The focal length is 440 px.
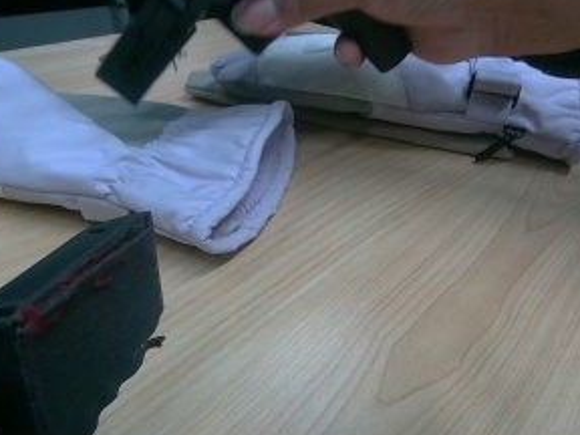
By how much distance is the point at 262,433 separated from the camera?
0.13m

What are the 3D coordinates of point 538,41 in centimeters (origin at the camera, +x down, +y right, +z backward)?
(-7.6, 10.7, -17.6)

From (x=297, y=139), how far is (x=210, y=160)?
102mm

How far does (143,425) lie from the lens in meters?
0.13

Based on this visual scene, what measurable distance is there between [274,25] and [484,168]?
15.4cm

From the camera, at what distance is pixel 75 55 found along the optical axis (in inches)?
17.01

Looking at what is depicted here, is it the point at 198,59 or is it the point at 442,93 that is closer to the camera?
the point at 442,93

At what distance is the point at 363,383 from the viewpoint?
142 mm

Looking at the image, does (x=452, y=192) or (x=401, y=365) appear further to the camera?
(x=452, y=192)

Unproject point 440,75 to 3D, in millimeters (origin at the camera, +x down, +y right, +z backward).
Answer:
(-87, 92, -260)

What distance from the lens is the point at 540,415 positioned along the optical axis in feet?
0.43

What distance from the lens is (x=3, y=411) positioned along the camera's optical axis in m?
0.06

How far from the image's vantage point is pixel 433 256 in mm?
193

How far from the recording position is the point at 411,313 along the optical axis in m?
0.17

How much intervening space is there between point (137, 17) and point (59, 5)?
27.21 inches

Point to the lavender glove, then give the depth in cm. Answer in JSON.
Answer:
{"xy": [135, 170], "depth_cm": 19.7}

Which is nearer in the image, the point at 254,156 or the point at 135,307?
the point at 135,307

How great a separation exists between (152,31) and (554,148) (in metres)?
0.23
